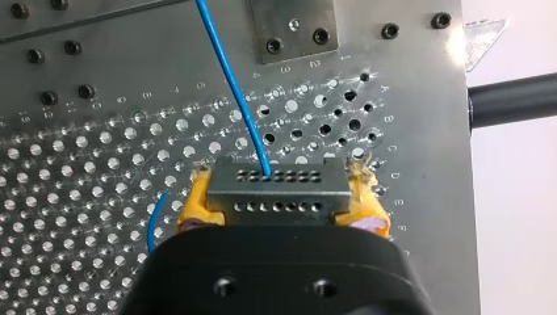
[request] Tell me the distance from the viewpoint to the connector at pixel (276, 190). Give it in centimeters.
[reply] About 11.7 cm
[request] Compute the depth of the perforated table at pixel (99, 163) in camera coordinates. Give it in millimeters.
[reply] About 301 mm
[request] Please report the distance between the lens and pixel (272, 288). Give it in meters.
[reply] About 0.074 m
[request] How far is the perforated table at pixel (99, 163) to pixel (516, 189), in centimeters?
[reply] About 31.8 cm
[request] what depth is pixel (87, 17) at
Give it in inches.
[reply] About 10.7 in
